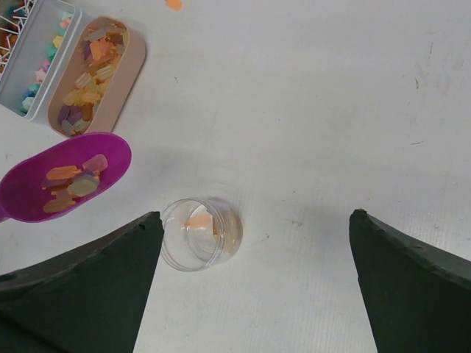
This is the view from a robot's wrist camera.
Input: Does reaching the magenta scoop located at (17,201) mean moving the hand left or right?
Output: Should be left.
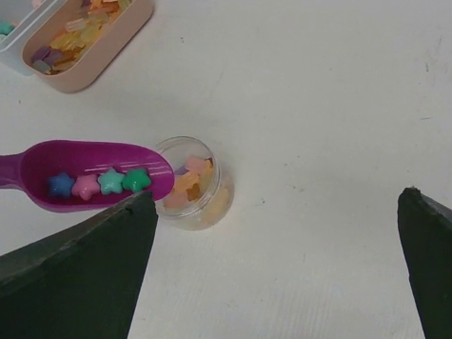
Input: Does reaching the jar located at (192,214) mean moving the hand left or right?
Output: Should be left.
